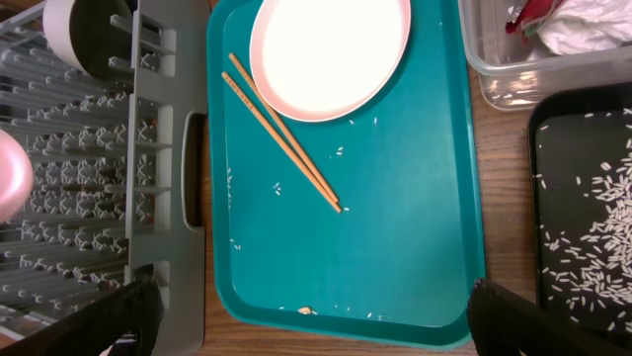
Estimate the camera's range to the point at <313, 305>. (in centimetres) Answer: 35.1 centimetres
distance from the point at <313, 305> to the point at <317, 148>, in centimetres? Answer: 17.2 centimetres
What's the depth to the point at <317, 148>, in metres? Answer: 0.356 metres
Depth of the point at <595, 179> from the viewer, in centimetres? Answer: 24.5 centimetres
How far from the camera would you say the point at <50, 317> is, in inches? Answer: 19.3 inches
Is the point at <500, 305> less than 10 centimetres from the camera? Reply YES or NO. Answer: YES
